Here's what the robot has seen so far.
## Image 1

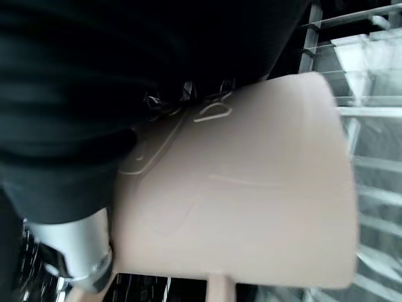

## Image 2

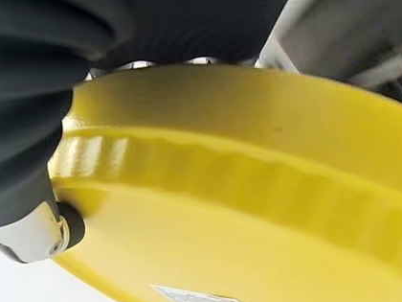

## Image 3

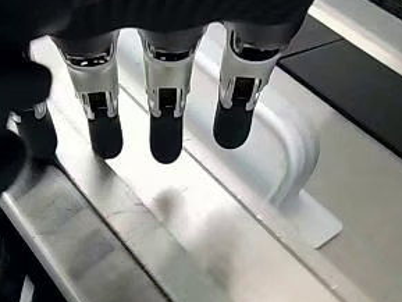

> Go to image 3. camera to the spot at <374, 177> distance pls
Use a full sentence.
Looking through the camera, the spot at <374, 177> is about 24.4 cm away.
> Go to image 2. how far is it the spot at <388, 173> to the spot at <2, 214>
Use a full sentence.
The spot at <388, 173> and the spot at <2, 214> are 8.0 cm apart.
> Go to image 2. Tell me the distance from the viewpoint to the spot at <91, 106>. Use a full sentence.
The distance from the camera to the spot at <91, 106> is 8.3 cm.
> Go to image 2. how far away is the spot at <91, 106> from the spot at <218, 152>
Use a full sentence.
The direct distance between the spot at <218, 152> and the spot at <91, 106> works out to 4.0 cm.
